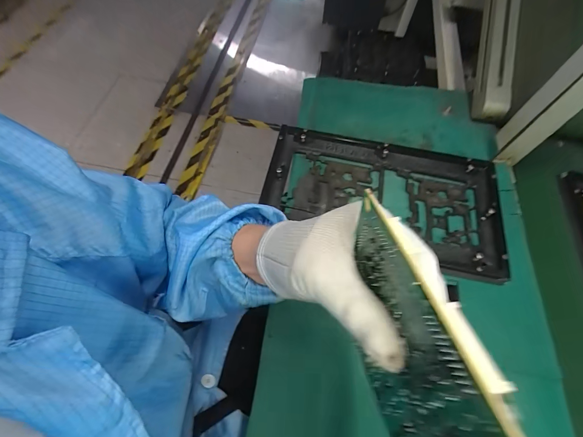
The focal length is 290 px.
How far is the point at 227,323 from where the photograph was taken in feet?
1.700

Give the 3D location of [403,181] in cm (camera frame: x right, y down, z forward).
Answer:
(17.0, -5.7, 44.0)

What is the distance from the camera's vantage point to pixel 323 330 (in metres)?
0.328

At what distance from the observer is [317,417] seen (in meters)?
0.302

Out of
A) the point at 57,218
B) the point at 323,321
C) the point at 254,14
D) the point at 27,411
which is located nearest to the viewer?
the point at 27,411

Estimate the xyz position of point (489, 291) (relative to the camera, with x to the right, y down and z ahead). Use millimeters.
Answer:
(254, 93, 370)

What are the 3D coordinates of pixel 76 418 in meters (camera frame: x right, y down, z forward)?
(-0.118, 0.110, 0.158)

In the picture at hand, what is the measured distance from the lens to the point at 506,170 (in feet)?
1.454

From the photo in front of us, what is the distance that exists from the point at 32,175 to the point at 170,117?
138.9 cm

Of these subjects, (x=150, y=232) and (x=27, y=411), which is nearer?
(x=27, y=411)

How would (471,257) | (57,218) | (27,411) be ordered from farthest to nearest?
1. (471,257)
2. (57,218)
3. (27,411)

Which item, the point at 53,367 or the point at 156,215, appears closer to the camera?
the point at 53,367

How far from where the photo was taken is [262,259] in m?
0.211

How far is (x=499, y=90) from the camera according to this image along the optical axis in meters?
0.458

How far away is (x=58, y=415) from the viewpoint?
15.2cm

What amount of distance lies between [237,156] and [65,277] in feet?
3.976

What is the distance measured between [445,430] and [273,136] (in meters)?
1.429

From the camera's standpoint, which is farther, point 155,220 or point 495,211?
point 495,211

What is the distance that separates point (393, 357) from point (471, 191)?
0.391 m

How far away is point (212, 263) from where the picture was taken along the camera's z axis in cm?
26.6

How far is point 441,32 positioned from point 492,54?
0.240 meters

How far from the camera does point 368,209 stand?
15.0 cm

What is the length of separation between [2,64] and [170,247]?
231.6cm
